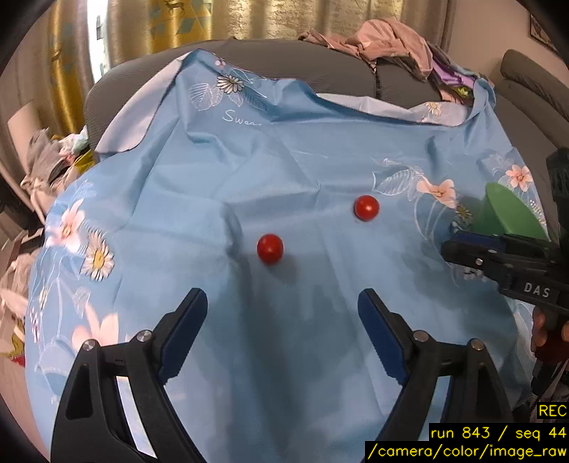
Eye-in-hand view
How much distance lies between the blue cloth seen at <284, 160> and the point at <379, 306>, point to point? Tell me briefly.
About 230 mm, straight-line.
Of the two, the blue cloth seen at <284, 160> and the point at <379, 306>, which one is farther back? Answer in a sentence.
The blue cloth seen at <284, 160> is further away.
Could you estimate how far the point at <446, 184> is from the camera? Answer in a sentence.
That's 287 mm.
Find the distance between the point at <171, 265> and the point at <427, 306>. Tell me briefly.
~260 mm
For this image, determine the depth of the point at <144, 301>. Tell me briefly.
165 mm or so.
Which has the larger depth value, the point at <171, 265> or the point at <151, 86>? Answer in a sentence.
The point at <151, 86> is farther.
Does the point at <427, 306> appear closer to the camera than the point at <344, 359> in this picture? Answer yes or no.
No.
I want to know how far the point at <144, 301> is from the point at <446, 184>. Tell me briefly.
Estimated: 443 mm.
